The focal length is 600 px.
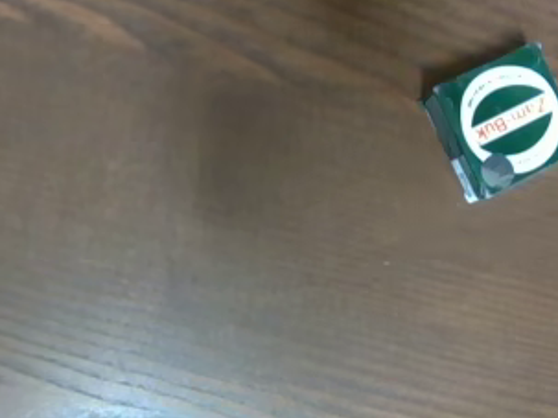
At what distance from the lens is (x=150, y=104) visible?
0.314 meters

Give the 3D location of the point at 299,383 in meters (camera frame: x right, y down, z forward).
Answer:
(0.010, 0.091, 0.305)

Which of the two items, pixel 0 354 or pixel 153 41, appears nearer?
pixel 0 354

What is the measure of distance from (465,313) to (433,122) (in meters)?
0.105

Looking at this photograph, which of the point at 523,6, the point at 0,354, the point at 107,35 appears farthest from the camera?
the point at 523,6

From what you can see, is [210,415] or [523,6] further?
[523,6]

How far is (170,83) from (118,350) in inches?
5.50

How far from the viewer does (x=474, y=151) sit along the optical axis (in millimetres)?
303

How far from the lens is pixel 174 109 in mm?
315

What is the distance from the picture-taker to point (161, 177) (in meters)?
0.310

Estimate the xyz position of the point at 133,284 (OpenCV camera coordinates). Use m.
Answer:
(-0.074, 0.039, 0.303)

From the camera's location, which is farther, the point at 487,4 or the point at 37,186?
the point at 487,4

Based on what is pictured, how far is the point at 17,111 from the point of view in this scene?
30.7 cm

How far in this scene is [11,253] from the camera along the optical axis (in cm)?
29.8

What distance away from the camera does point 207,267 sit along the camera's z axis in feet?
1.008

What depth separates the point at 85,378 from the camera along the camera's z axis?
29.5 centimetres

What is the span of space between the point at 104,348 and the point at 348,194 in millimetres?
149

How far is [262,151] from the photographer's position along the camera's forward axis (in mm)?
317

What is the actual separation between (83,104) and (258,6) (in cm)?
10.6

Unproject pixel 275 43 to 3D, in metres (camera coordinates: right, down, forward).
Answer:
(-0.002, -0.088, 0.324)

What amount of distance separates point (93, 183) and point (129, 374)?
99mm

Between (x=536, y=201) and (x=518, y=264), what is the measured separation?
37 mm

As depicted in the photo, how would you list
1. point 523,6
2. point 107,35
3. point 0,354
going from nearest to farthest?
point 0,354 → point 107,35 → point 523,6
